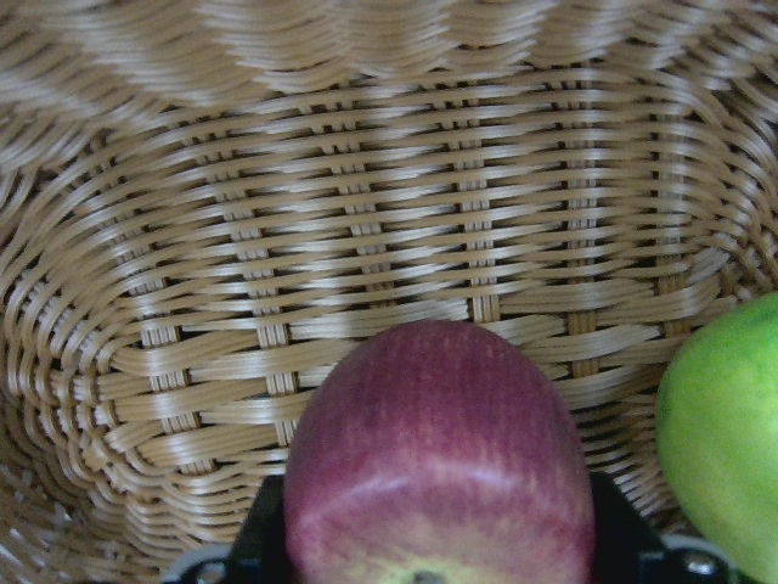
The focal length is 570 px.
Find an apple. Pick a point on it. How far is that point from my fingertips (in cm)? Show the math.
Where the fingertips would meet: pixel (433, 495), depth ≈ 16.0 cm
Apple: pixel (435, 469), depth ≈ 11.7 cm
Forward = object depth - fingertip depth = 11.7 - 16.0 = -4.3 cm
Right of the fingertips ≈ -0.3 cm
Down from the fingertips ≈ -2.1 cm
Straight-line distance = √(forward² + right² + down²) = √((-4.3)² + (-0.3)² + (-2.1)²) = 4.8 cm
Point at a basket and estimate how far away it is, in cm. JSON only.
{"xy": [247, 185], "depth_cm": 15.7}
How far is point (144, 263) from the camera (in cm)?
16.1
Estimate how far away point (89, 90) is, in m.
0.129
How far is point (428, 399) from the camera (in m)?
0.125
